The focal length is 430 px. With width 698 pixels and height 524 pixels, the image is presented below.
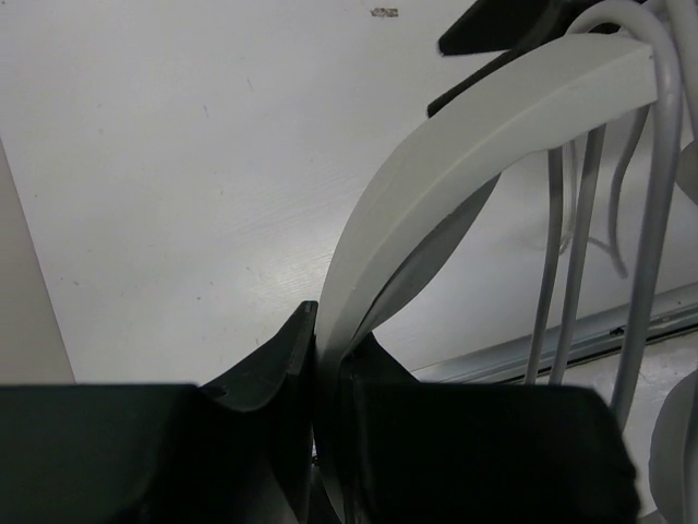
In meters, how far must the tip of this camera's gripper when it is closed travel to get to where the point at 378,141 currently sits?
0.364

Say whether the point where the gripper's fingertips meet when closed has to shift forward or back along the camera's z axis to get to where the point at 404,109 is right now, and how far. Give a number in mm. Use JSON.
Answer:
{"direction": "forward", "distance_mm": 320}

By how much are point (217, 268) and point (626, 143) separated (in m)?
0.460

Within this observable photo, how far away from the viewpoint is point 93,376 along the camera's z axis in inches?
22.04

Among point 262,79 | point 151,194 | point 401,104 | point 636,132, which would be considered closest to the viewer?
point 636,132

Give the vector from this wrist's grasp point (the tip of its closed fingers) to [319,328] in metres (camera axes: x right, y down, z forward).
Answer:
(-0.001, -0.001, -0.044)

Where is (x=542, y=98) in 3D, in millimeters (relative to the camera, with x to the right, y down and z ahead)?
(33, -29, 73)

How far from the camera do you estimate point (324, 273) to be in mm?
491

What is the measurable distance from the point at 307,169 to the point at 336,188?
42 mm

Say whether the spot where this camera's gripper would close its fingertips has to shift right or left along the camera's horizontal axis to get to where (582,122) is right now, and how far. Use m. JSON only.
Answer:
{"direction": "right", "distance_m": 0.047}

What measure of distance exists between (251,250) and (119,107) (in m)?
0.261

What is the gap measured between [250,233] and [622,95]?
0.468 meters

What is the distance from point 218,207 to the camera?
1.701ft

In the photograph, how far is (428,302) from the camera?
46.7 cm

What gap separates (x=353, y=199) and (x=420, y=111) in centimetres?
11.9

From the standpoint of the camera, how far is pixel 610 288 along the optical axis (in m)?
0.427

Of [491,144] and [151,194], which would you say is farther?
[151,194]

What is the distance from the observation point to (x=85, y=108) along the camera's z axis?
1.828 feet

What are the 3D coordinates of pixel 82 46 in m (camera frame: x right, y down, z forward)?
(-0.351, -0.288, 0.557)

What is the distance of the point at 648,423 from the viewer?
1.369 feet

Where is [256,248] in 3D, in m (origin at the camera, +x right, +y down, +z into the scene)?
(-0.109, -0.021, 0.509)

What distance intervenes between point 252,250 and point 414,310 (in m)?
0.203

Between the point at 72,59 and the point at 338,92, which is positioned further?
the point at 72,59

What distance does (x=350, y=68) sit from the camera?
1.580 feet

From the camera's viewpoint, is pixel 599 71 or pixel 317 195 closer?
pixel 599 71

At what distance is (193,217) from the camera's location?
526 millimetres

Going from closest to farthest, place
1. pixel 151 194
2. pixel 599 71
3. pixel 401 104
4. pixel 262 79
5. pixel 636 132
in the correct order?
pixel 599 71 < pixel 636 132 < pixel 401 104 < pixel 262 79 < pixel 151 194
